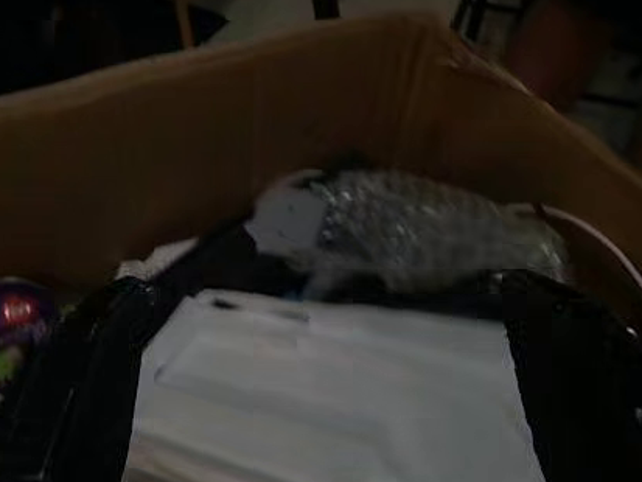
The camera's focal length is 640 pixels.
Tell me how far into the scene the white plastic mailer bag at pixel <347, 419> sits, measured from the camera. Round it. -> 27 centimeters.
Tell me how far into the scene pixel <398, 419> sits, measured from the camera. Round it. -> 27 centimeters.
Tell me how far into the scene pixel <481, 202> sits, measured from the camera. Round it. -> 39 centimeters.
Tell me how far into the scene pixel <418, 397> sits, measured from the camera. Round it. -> 27 centimeters.
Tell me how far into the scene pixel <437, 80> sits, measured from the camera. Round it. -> 45 centimeters.
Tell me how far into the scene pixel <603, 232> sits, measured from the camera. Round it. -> 39 centimeters.
